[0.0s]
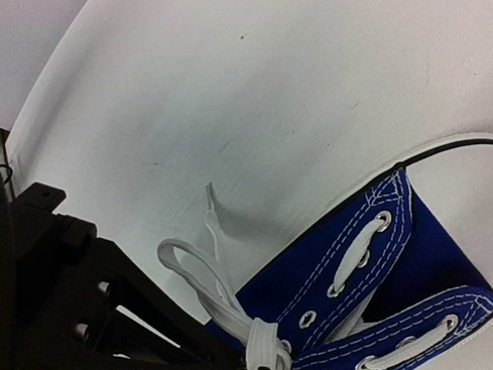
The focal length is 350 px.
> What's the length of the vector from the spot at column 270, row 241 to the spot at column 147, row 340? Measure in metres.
0.094 m
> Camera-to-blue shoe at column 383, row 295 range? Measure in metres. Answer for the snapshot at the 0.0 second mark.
Looks like 0.123 m.
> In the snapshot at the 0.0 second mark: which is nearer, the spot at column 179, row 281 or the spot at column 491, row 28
Pretty sure it's the spot at column 491, row 28.
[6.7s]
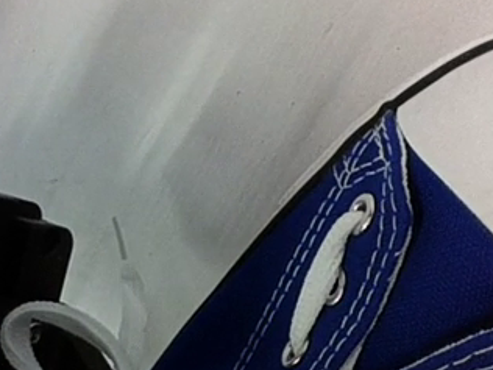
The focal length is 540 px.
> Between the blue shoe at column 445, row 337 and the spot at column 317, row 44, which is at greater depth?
It would be the spot at column 317, row 44.
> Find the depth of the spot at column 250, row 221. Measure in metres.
About 0.183 m from the camera.
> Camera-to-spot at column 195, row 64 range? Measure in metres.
0.214 m from the camera.
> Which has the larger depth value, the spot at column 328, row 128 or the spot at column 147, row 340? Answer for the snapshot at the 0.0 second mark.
It's the spot at column 328, row 128.
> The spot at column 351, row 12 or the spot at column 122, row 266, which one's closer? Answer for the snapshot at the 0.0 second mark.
Looks like the spot at column 122, row 266.
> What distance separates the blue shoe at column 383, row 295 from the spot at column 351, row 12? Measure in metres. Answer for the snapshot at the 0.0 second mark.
About 0.179 m apart.
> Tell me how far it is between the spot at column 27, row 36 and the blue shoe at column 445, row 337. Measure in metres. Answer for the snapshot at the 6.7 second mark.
roughly 0.304 m
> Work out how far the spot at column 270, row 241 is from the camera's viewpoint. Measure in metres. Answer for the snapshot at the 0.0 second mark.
0.202 m.
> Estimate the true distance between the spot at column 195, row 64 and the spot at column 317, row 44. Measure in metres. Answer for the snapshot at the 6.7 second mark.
0.056 m
